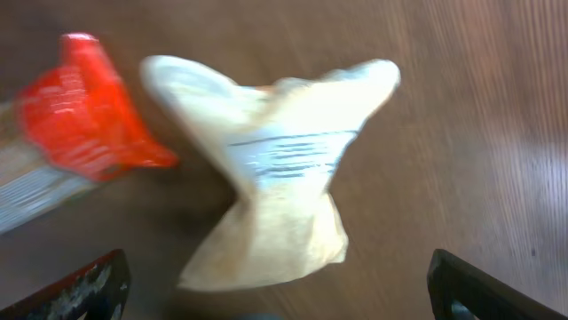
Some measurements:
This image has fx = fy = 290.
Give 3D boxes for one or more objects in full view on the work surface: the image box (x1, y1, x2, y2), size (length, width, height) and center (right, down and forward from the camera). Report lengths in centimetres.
white candy wrapper: [142, 56, 400, 291], [17.2, 13.8, 7.8], [-0.5, 2.2, 19.6] cm

